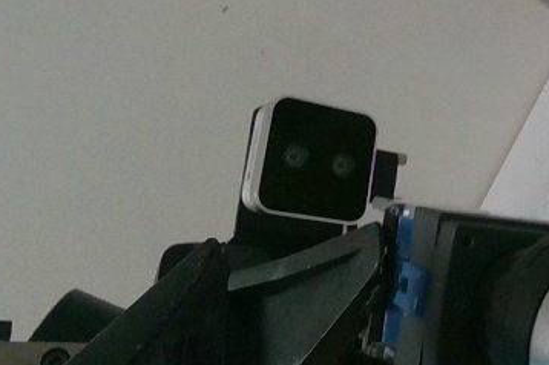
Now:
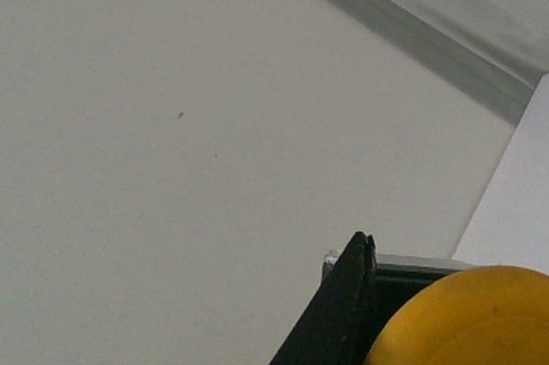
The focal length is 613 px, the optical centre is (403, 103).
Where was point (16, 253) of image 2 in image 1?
[73, 146]
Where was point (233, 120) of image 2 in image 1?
[282, 14]
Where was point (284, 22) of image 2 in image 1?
out of view
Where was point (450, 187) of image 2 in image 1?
[505, 86]
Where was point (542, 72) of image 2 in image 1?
out of view
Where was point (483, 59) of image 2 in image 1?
out of view
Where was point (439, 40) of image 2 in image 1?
out of view
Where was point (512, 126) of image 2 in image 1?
out of view
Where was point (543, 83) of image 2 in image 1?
out of view
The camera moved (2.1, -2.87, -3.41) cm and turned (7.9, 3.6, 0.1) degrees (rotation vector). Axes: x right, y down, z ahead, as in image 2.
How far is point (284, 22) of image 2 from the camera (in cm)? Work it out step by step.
Same point in image 1: out of view, so can't triangulate
Estimated depth: about 85.1 cm
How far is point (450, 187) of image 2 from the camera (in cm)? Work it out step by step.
Same point in image 1: (505, 86)
Lens distortion: small
With the camera's turn undone = (505, 86) rotated by (-7.9, -3.6, -0.1) degrees = (466, 170)
Shift in y = 170 - 187 = -17 px
Pixels from centre = 170 - 103 = 67 px
Depth = (focal length * move down - pixels from centre * move ahead) / shift = (613 * (-2.87) - 67 * (-3.41)) / (-17) = (-1759.31 - (-228.47)) / (-17) = -1530.84 / (-17) = 90.0 cm
